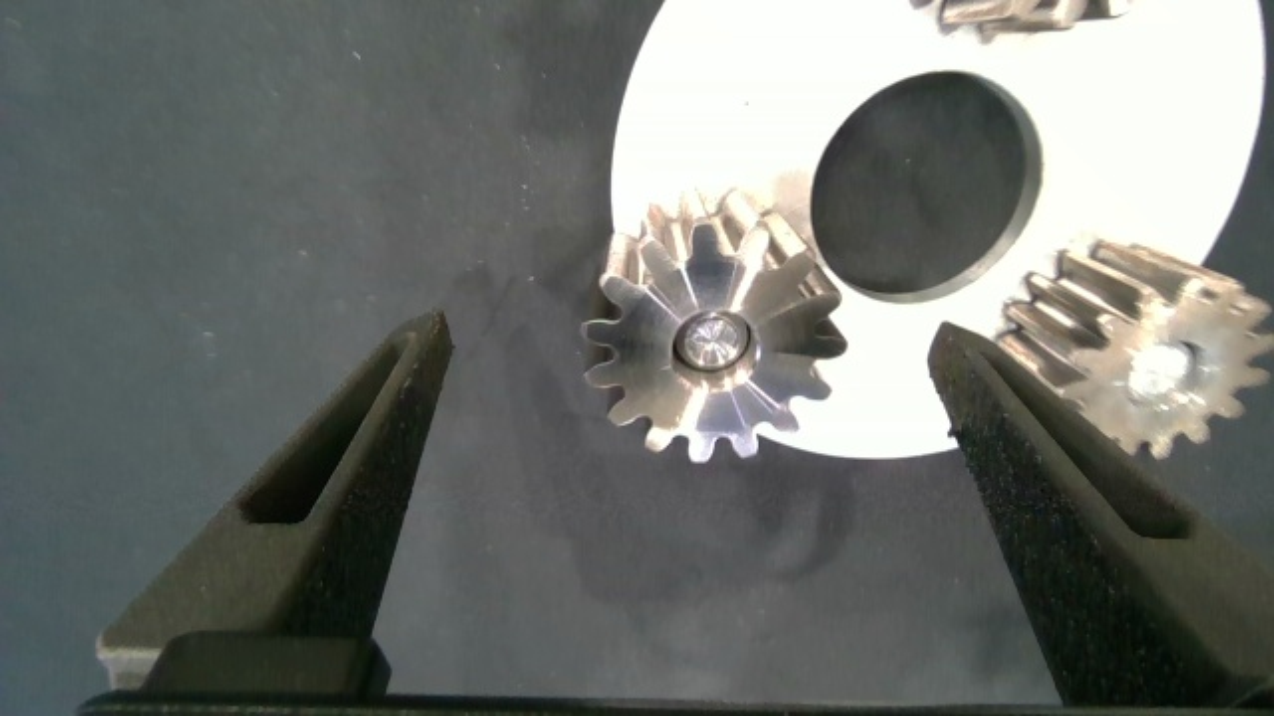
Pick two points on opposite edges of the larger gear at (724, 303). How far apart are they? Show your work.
Actual size ≈ 4.5 cm
Endpoints: (681, 434), (756, 211)
Size in pixels = sqrt((756 - 681)^2 + (434 - 211)^2) = 235 px
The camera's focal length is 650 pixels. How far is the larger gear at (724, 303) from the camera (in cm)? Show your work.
Distance = focal length * actual size / size in pixels = 650 * 4.5 / 235 = 12.4 cm
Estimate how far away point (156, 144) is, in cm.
14.4
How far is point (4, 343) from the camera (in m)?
0.164
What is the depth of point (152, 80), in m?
0.138
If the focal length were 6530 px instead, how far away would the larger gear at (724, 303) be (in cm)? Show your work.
Distance = focal length * actual size / size in pixels = 6530 * 4.5 / 235 = 125.0 cm
